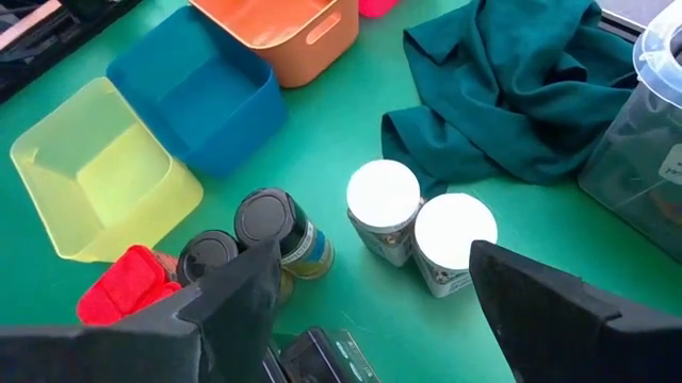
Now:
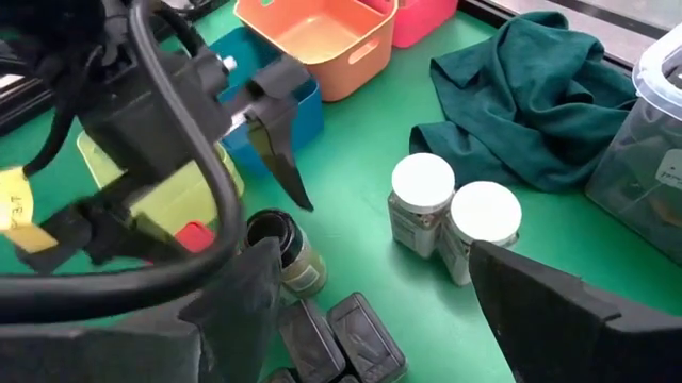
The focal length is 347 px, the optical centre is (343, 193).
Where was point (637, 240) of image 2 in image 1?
[636, 237]
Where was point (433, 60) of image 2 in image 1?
[405, 31]
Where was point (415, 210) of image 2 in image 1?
[374, 229]
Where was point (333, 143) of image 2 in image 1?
[298, 135]
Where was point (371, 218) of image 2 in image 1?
[340, 222]
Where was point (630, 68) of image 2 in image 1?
[632, 32]
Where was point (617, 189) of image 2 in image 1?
[614, 182]
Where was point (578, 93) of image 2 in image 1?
[569, 67]
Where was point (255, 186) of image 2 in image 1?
[216, 188]
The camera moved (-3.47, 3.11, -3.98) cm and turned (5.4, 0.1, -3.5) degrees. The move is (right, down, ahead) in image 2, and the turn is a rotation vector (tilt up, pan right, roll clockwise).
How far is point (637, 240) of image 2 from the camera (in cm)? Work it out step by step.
In image 1: (636, 237)
Lens distortion: small
With the camera's turn undone = (636, 237) rotated by (-5.4, -0.1, 3.5) degrees = (636, 289)
Disparity in y = 289 − 240 = 49 px
Pixels from centre = 289 − 193 = 96 px
Depth = (focal length × move down − pixels from centre × move ahead) ÷ disparity = (347 × 3.11 − 96 × (-3.98)) ÷ 49 = (1079.17 − (-382.08)) ÷ 49 = 1461.25 ÷ 49 = 29.8 cm
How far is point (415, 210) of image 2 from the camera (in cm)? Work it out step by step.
In image 1: (374, 229)
Lens distortion: small
With the camera's turn undone = (374, 229) rotated by (-5.4, -0.1, 3.5) degrees = (371, 264)
Disparity in y = 264 − 210 = 54 px
Pixels from centre = 264 − 193 = 71 px
Depth = (focal length × move down − pixels from centre × move ahead) ÷ disparity = (347 × 3.11 − 71 × (-3.98)) ÷ 54 = (1079.17 − (-282.58)) ÷ 54 = 1361.75 ÷ 54 = 25.2 cm
